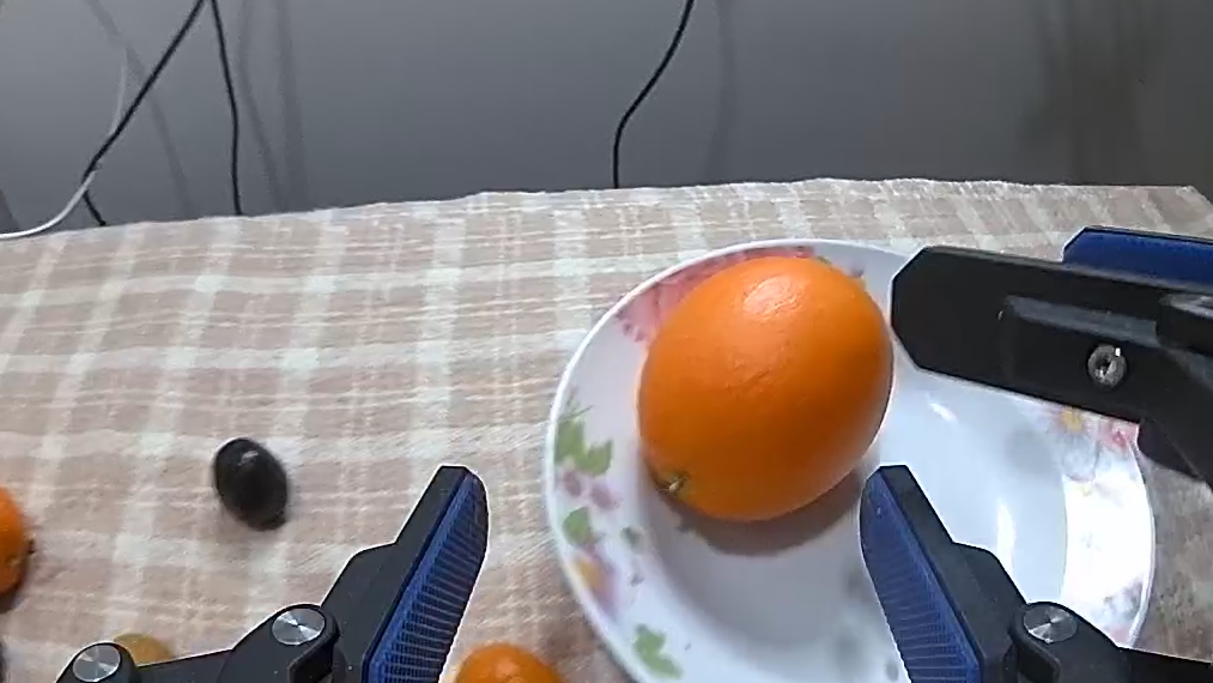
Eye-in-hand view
Prompt: Facing the lens head-on, would the white floral plate near x=1085, y=536 be off to your right or left?
Response: Left

Prompt: Is this statement true or false: the dark grape near x=249, y=482 is larger than the large orange near x=768, y=386 in real life?
Response: False

Prompt: Would recording the width of the dark grape near x=249, y=482 in place of the width of the large orange near x=768, y=386 overestimate or underestimate the true width of the large orange near x=768, y=386?
Response: Underestimate

Prompt: If a bug swapped left and right in a detector, which object would it wrongly call the right one, the large orange near x=768, y=386 or the dark grape near x=249, y=482?
Response: The dark grape

